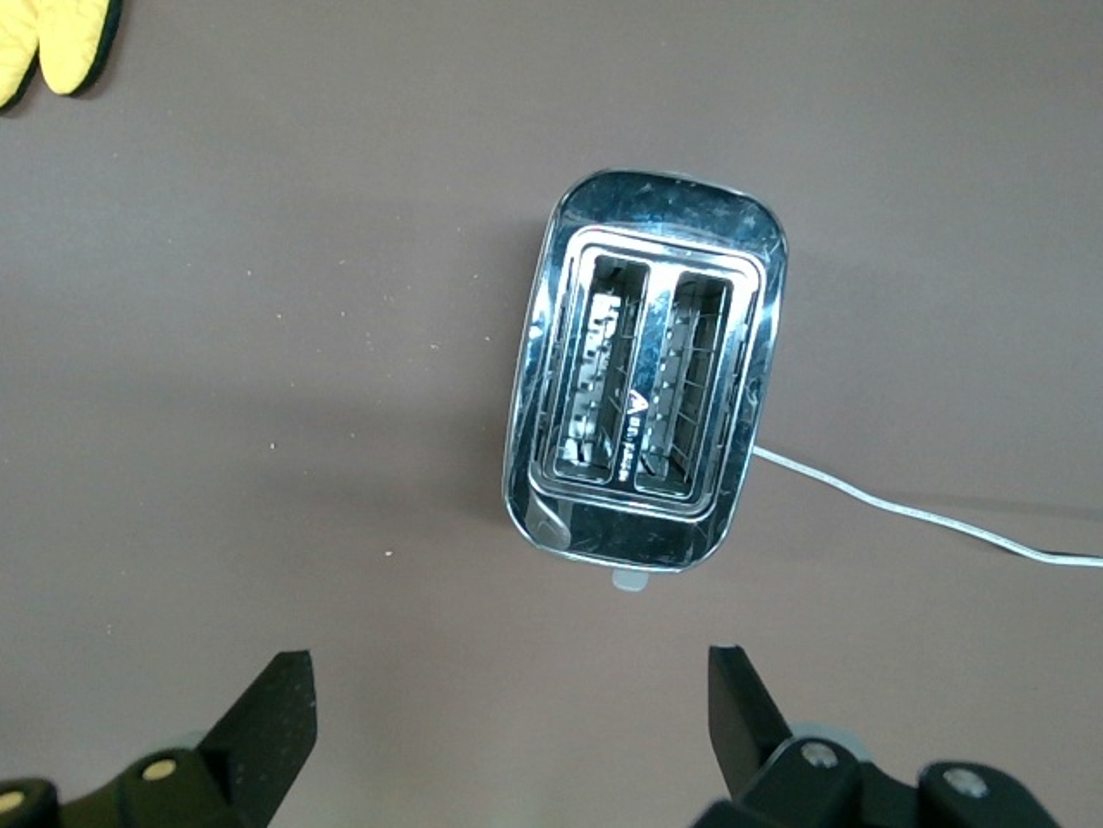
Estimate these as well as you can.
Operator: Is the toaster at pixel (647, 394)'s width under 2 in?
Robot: No
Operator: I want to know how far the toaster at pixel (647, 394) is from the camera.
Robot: 41.6 cm
